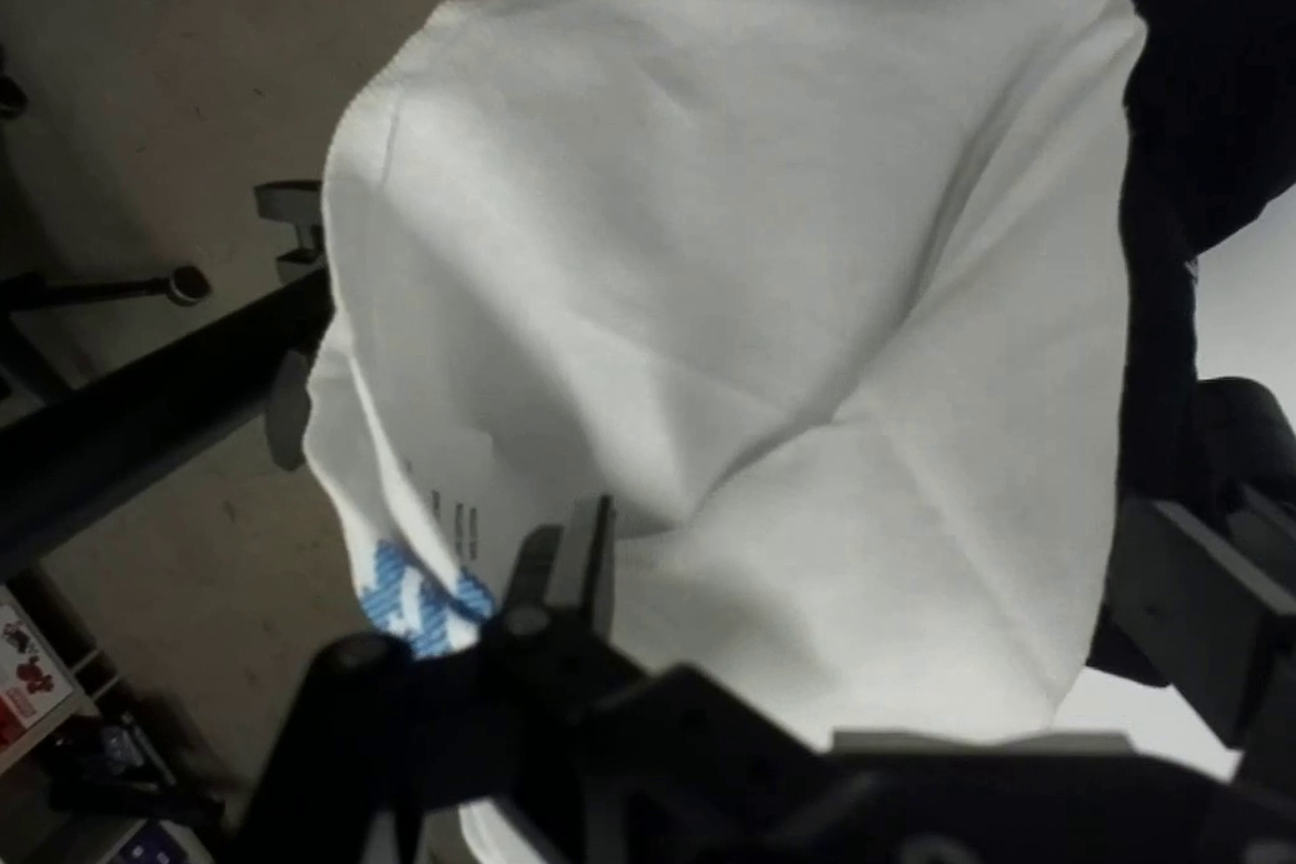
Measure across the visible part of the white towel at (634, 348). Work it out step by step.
True span ≈ 16.8 cm
Opposite edges: (328, 332), (1119, 375)
Span in the image = √((1119 − 328)² + (375 − 332)²) = 792 px
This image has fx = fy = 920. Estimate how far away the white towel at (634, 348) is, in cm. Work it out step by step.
Depth = focal length × true span ÷ span in the image = 920 × 16.8 ÷ 792 = 19.5 cm
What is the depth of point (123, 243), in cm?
156.5
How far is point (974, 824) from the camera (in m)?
0.08
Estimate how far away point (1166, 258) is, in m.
0.23
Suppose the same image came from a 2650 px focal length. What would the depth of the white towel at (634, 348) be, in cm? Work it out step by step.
Depth = focal length × true span ÷ span in the image = 2650 × 16.8 ÷ 792 = 56.2 cm
